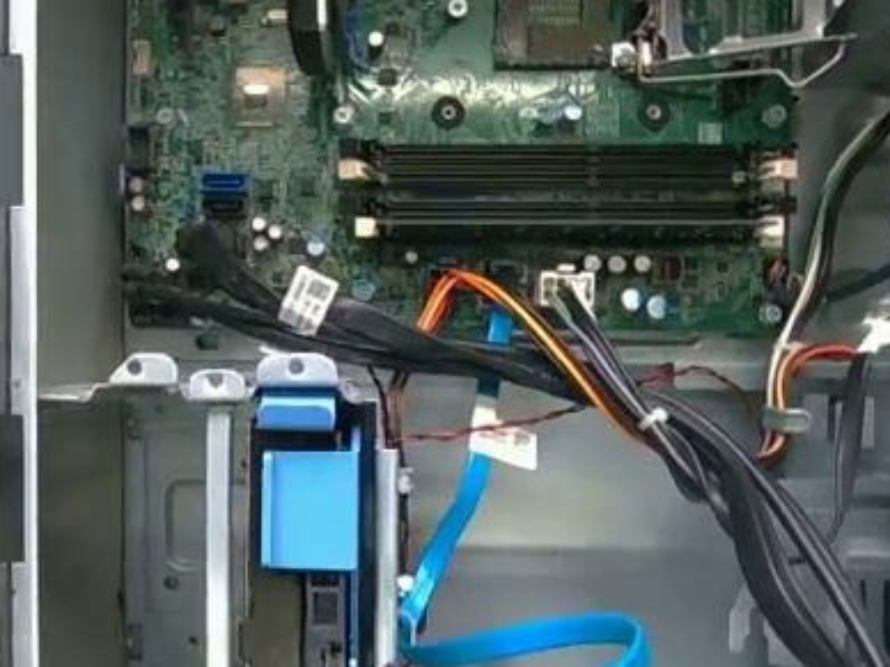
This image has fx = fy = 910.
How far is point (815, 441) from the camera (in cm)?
30.0
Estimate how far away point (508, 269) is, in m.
0.31
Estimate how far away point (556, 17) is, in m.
0.33
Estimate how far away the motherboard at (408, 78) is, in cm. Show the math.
Actual size ≈ 24.1 cm
Edges: (128, 74), (791, 85)
Size in the image = √((791 − 128)² + (85 − 74)²) = 663 px
Depth = focal length × actual size ÷ size in the image = 910 × 24.1 ÷ 663 = 33.1 cm
